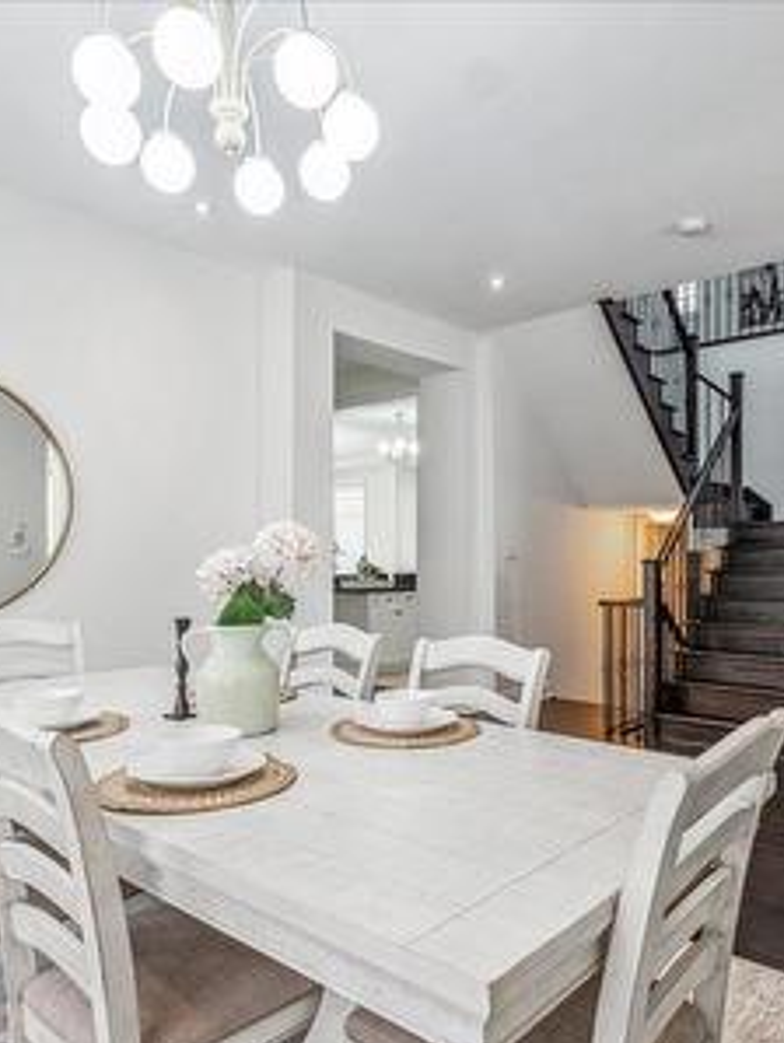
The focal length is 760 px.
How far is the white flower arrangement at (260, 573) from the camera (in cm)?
175.8
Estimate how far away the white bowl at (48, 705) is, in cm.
184.5
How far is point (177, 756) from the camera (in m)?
1.37
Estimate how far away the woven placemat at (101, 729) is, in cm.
185.4
